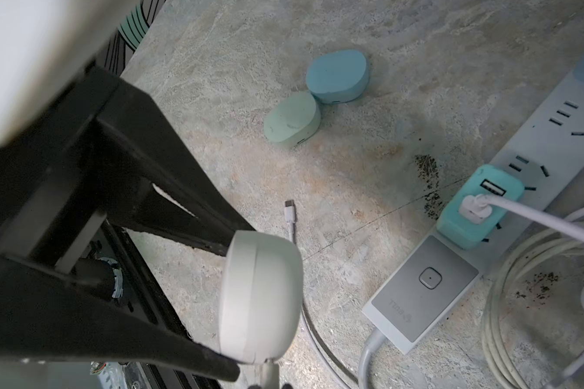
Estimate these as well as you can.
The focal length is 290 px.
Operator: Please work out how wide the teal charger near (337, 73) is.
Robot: From the image, the width of the teal charger near (337, 73) is estimated at 5.9 centimeters.
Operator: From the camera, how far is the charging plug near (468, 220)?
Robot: The charging plug near (468, 220) sits 16.9 centimeters from the camera.
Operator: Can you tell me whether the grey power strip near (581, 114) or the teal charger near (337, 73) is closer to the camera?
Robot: Measured from the camera, the closer of the grey power strip near (581, 114) and the teal charger near (337, 73) is the grey power strip.
